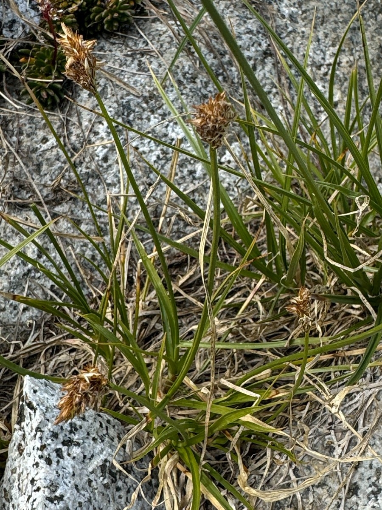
> In this image, is the flowering stem @ (155, 236) over 30 cm away from the camera? (yes/no)
no
> Say which is more distant from the camera: pixel (310, 418) or pixel (34, 117).
pixel (34, 117)
> Could you check if pixel (66, 164) is closer to the camera than 61 cm? (yes/no)
yes
> Tell me the distance from the camera to pixel (47, 199). In cm, please.
roughly 30 cm
> Between the flowering stem @ (155, 236) and pixel (66, 164), how far is it (cm)?
roughly 11 cm
